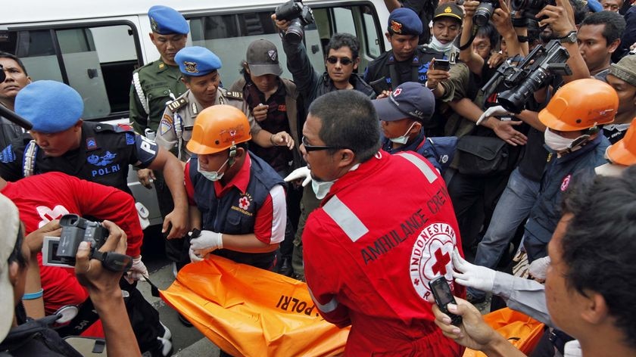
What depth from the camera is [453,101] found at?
146 inches

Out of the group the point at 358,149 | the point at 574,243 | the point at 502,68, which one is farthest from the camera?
the point at 502,68

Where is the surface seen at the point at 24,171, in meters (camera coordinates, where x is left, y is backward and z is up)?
(1.73, -2.57, 0.04)

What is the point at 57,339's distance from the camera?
126 cm

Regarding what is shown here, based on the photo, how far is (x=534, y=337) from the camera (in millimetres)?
2219

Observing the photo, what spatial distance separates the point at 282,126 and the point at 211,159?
1523mm

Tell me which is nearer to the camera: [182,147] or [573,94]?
[573,94]

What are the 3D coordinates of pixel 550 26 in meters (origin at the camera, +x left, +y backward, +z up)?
(-1.70, -3.21, 1.12)

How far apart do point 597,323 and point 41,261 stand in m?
2.04

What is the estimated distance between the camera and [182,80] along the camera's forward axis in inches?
148

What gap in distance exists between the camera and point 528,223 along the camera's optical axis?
2.88m

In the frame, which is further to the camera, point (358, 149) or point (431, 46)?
point (431, 46)

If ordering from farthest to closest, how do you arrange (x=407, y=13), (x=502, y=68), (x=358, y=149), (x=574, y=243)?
1. (x=407, y=13)
2. (x=502, y=68)
3. (x=358, y=149)
4. (x=574, y=243)

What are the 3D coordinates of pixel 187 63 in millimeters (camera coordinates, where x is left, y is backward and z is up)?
(981, -3289, 868)

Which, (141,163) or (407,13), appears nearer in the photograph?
(141,163)

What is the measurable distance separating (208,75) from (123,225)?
1459 millimetres

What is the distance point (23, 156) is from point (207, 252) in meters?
1.27

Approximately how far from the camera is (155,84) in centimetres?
370

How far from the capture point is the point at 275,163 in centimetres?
386

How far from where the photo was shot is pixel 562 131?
2574 mm

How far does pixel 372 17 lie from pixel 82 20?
274 centimetres

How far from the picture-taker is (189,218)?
9.45 feet

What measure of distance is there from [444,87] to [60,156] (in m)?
2.81
